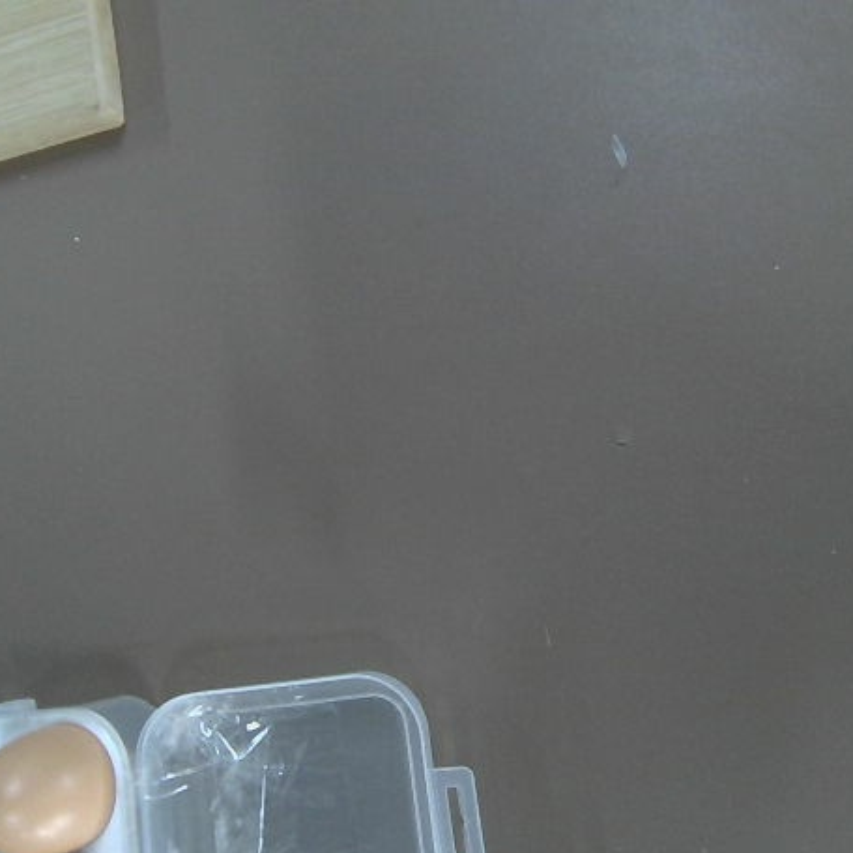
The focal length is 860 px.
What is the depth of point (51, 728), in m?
0.30
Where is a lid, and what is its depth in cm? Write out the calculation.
Position in the image: (289, 790)
Edges: (137, 785), (474, 785)
Size in pixels = 474 - 137 = 337 px
Real size ≈ 11.7 cm
Depth = focal length * real size / size in pixels = 860 * 11.7 / 337 = 29.9 cm
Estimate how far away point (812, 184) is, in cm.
29.9
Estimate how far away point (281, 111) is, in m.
0.34
